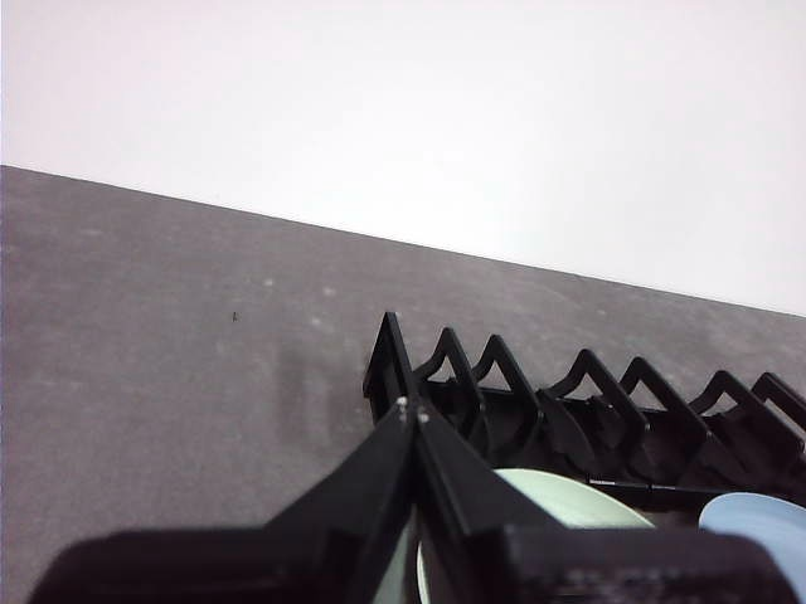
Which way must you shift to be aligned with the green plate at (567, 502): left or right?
right
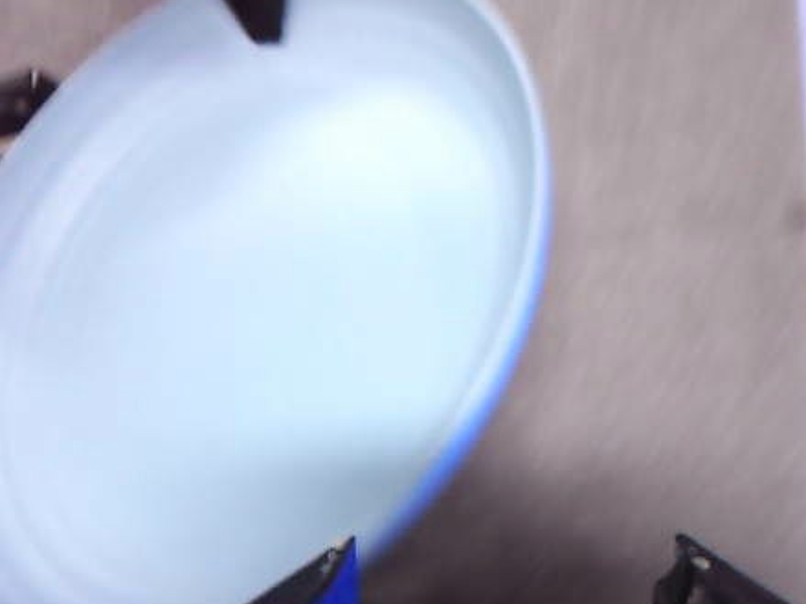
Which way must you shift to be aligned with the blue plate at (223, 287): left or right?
left
